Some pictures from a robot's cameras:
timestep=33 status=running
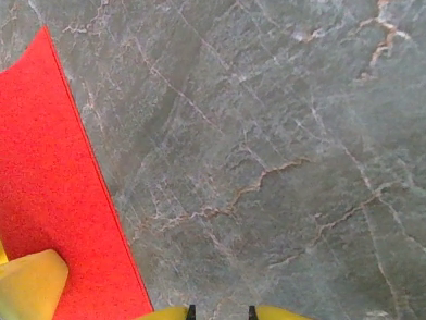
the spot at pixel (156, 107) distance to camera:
127 mm
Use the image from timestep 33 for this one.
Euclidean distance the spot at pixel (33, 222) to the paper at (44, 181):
26 mm
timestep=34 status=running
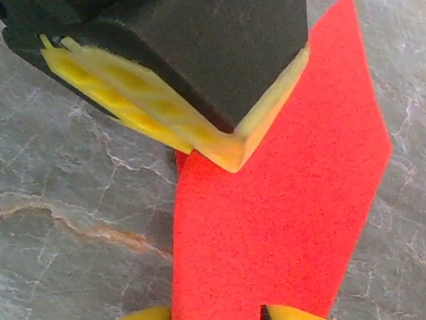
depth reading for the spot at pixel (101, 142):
167 mm
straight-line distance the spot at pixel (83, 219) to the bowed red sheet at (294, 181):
94 mm
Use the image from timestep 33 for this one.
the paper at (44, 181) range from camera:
189 mm
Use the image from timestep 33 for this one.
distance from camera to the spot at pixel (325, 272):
98 mm
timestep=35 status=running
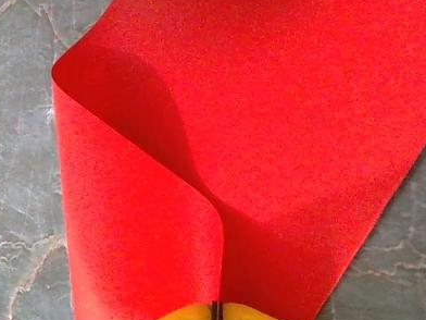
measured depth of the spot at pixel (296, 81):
89 mm
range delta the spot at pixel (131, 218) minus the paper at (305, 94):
22 mm
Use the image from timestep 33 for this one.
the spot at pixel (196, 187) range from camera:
124 mm
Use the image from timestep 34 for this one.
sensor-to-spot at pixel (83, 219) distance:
149 mm
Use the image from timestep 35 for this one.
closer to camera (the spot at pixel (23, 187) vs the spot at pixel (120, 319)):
The spot at pixel (120, 319)
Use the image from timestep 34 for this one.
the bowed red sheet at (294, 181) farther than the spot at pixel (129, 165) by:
25 mm
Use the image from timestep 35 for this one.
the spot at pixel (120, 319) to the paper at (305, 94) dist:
72 mm
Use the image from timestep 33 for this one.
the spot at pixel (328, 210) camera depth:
93 mm
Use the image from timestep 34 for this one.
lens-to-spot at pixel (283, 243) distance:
175 mm
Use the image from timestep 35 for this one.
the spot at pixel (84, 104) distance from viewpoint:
127 mm
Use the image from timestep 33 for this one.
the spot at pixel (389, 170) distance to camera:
80 mm
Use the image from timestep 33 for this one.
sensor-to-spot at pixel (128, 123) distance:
141 mm
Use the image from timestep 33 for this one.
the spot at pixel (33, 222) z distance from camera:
202 mm
